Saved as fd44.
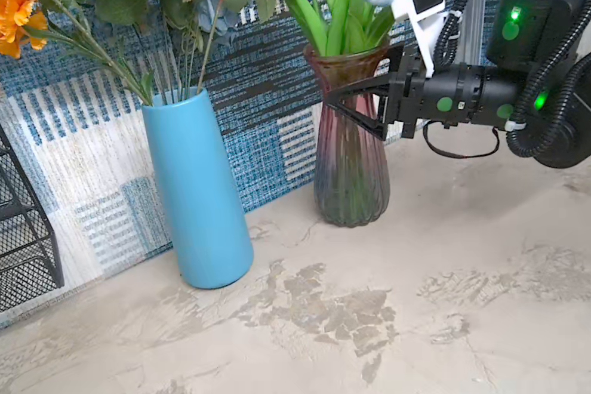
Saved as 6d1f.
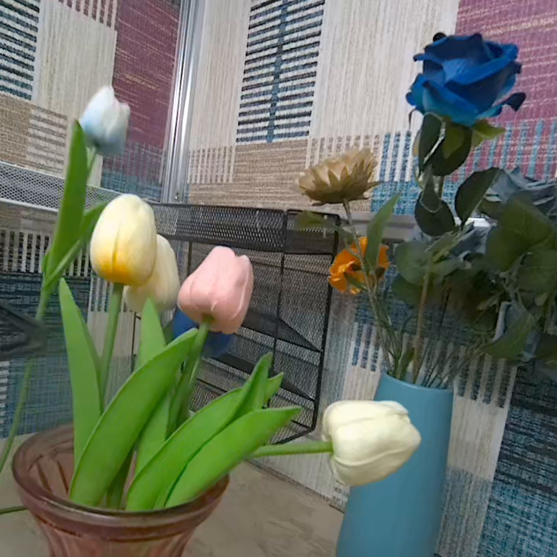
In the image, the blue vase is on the right.
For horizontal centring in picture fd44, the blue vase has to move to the right.
